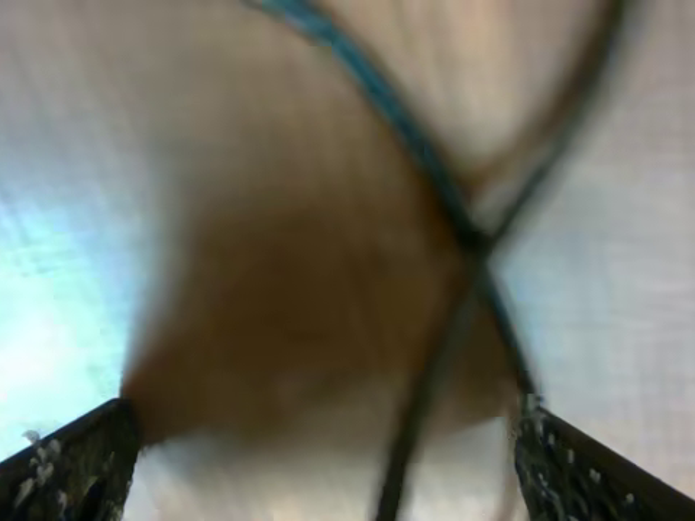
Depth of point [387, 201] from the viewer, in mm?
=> 87 mm.
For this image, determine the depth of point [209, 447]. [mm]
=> 99 mm.
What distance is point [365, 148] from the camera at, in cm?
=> 8.4 cm.
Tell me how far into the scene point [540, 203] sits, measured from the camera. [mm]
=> 91 mm.
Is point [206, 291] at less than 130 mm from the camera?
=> Yes.
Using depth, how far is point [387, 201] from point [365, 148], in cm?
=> 1.1 cm.
